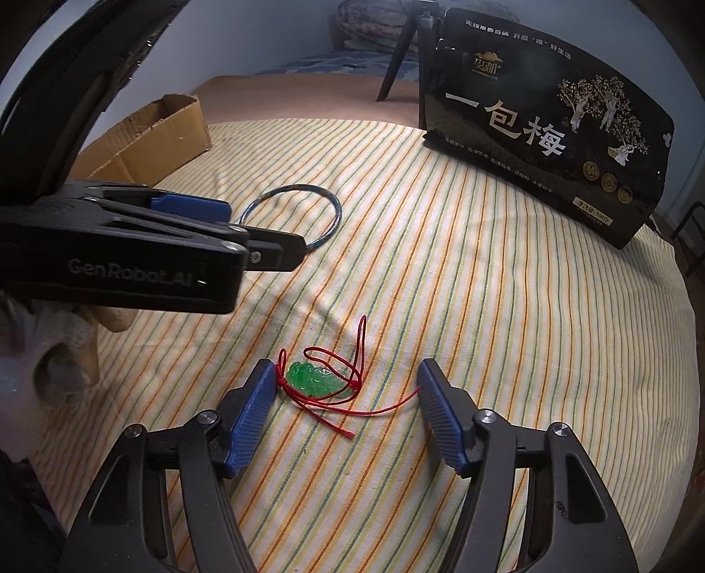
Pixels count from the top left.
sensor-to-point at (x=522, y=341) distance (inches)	4.8
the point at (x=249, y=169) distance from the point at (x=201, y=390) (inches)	7.4
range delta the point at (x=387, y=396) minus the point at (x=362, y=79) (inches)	-10.6
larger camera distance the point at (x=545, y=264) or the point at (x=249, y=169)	point at (x=249, y=169)
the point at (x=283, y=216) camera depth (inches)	6.9
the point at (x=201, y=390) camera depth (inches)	4.5
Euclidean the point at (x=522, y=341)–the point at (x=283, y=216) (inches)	6.5
